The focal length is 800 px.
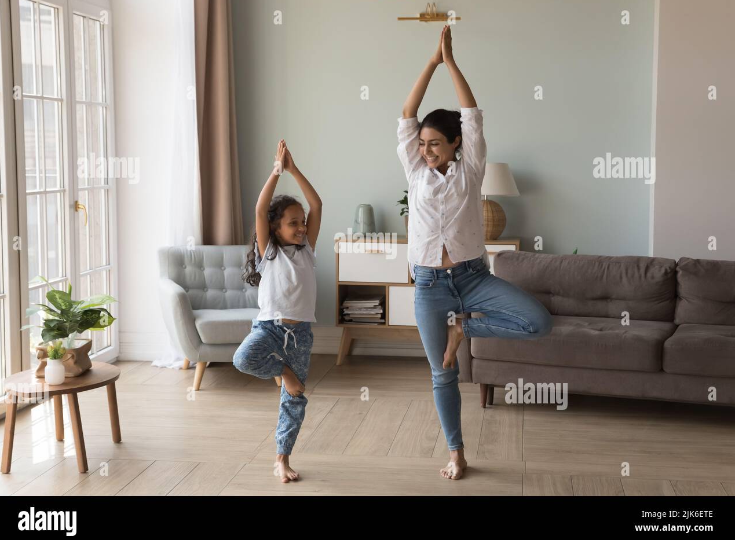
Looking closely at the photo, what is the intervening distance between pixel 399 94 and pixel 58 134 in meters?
2.15

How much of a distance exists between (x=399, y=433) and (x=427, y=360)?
1.66 meters

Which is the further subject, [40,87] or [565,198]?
[565,198]

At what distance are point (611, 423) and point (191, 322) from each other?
2.33 meters

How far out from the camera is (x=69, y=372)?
337 cm

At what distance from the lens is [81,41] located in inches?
190

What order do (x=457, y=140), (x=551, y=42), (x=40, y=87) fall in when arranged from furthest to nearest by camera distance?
(x=551, y=42), (x=40, y=87), (x=457, y=140)

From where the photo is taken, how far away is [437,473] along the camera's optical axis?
330 cm

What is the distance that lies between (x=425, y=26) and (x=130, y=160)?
213cm

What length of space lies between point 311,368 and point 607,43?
2.79m

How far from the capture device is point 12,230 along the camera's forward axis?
3.98 metres

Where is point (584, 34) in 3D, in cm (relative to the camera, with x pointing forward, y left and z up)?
(509, -138, 150)

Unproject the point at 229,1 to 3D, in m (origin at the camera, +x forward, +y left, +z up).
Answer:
(5.27, 0.91, 1.77)

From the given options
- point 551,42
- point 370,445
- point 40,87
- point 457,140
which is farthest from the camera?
point 551,42

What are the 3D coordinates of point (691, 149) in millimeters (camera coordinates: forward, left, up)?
(4826, -1949, 729)

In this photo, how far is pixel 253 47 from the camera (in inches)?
214

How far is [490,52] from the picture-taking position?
5179 mm

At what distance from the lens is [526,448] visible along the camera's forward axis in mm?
3601

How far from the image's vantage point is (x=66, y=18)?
4556 mm

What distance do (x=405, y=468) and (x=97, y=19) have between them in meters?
3.43

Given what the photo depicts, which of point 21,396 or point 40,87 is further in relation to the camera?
point 40,87

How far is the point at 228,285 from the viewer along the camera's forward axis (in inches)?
197
